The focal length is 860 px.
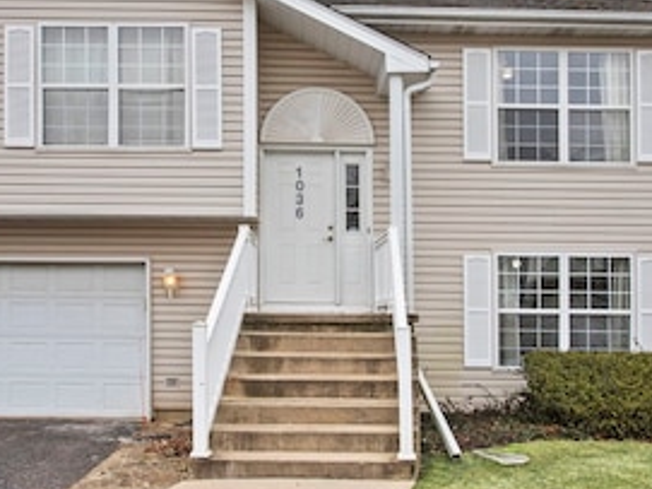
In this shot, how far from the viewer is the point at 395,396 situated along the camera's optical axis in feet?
27.3

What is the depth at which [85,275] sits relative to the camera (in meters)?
10.5

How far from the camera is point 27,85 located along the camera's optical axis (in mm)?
9678

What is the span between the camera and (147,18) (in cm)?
975

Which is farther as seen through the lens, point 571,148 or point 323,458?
point 571,148

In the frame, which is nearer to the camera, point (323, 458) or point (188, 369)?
point (323, 458)

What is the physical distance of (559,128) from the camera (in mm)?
11044

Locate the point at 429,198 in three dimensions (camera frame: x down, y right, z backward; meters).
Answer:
(-0.60, 1.33, -11.03)

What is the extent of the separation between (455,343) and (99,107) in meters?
5.29

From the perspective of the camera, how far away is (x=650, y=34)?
1091 centimetres

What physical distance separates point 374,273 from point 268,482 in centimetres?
403

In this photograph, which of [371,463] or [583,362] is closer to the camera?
[371,463]

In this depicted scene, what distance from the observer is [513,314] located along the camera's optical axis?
11.1 metres

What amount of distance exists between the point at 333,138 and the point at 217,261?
83.8 inches

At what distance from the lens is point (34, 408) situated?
10.5 m

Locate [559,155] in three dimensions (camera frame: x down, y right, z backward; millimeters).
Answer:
(-1163, 3025, -11093)

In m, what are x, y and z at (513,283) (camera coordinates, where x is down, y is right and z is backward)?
(0.48, 2.41, -11.13)

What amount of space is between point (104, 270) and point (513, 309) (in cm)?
518

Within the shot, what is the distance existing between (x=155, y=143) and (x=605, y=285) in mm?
5988

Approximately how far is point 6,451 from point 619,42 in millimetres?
8703

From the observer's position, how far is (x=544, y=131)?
11067 mm
